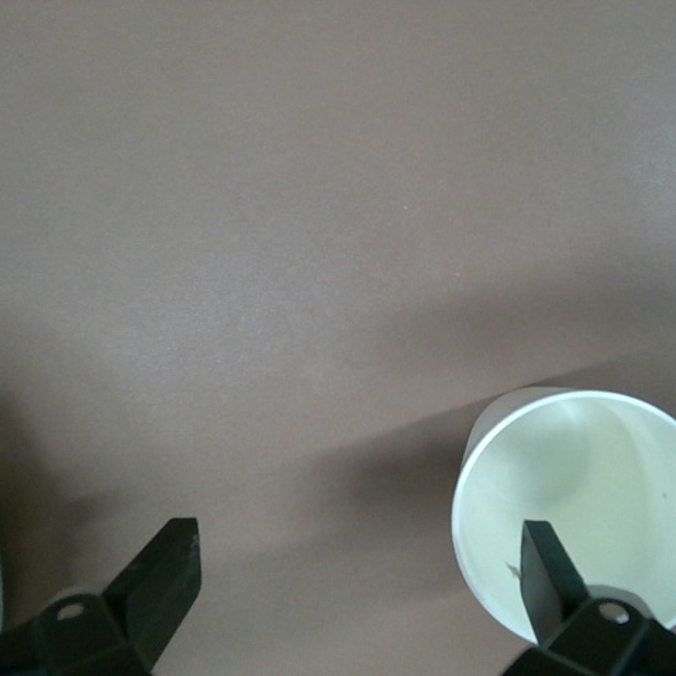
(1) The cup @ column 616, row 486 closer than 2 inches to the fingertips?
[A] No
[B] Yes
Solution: A
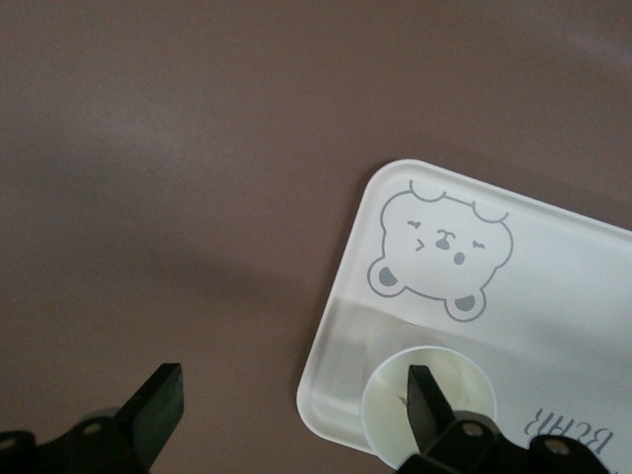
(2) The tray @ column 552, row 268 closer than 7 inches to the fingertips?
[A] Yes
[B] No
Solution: B
